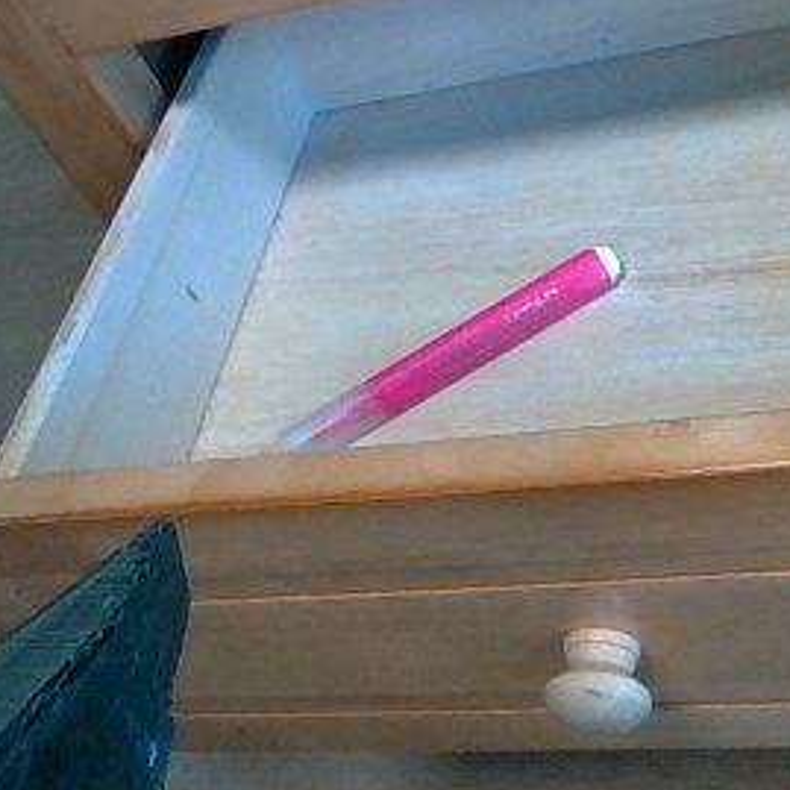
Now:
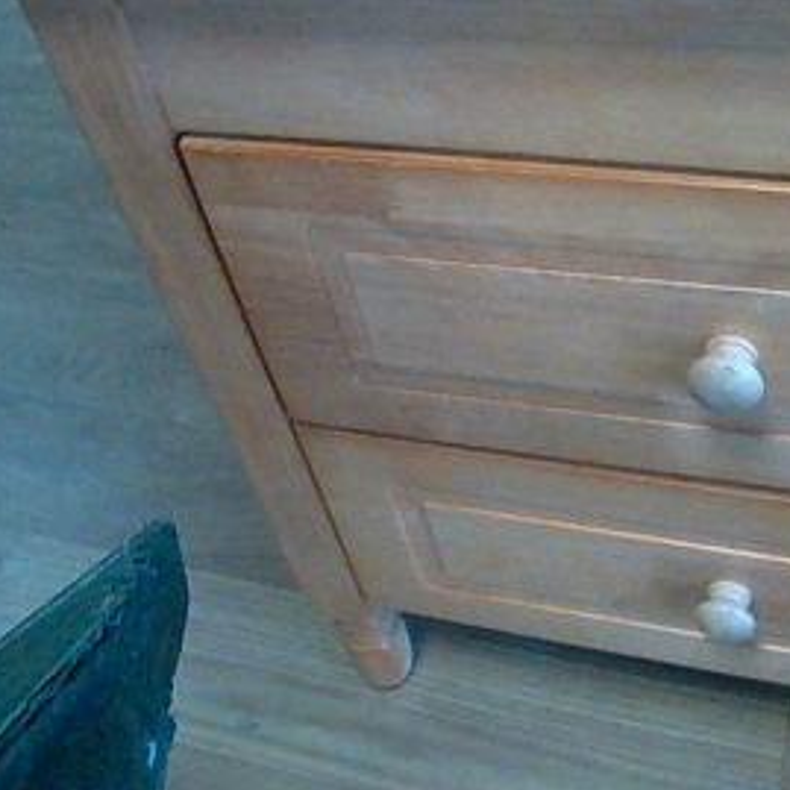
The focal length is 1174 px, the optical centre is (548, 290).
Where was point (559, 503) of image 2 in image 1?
hidden
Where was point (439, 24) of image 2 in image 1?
out of view
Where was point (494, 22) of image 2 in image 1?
out of view
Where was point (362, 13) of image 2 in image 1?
out of view
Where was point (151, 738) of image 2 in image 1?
on the gripper
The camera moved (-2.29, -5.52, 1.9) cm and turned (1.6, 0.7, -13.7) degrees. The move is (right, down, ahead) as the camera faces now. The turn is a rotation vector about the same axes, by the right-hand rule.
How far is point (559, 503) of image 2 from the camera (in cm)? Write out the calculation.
Same point in image 1: hidden, so can't triangulate
Depth: about 48.9 cm
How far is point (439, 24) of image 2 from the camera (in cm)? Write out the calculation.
Same point in image 1: out of view, so can't triangulate
Depth: about 33.2 cm
